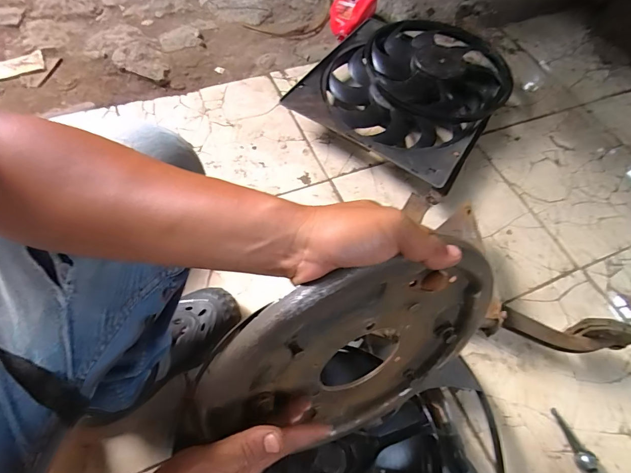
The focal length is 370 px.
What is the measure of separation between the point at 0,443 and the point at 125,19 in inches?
42.28

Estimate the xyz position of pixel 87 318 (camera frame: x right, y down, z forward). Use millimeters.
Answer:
(-188, 68, 304)

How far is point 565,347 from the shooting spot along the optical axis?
0.60 meters

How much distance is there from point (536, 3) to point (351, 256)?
130.1 cm

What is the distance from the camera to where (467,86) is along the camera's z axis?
86.7 centimetres

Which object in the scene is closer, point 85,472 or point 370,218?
point 370,218

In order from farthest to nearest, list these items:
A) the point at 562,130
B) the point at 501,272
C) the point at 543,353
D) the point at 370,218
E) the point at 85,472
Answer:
the point at 562,130, the point at 501,272, the point at 543,353, the point at 85,472, the point at 370,218

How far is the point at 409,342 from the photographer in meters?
0.40

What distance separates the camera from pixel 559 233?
784mm

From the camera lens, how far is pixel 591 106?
949 millimetres

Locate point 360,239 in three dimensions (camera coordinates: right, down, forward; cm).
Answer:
(2.9, 0.2, 23.6)

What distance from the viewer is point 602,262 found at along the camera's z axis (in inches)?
29.42

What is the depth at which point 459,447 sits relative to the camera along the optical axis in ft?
1.73

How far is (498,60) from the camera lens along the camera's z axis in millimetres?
904

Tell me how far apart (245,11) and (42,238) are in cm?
108.2

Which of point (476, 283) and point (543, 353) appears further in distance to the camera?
point (543, 353)

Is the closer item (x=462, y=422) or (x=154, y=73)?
(x=462, y=422)

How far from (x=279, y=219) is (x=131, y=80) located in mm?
881

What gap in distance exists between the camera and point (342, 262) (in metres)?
0.24

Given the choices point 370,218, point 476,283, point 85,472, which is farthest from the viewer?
point 85,472

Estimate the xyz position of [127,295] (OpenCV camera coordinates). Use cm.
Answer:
(-16.4, 5.1, 32.1)

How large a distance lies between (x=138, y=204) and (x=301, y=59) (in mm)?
895

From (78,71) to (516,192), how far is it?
1105 millimetres
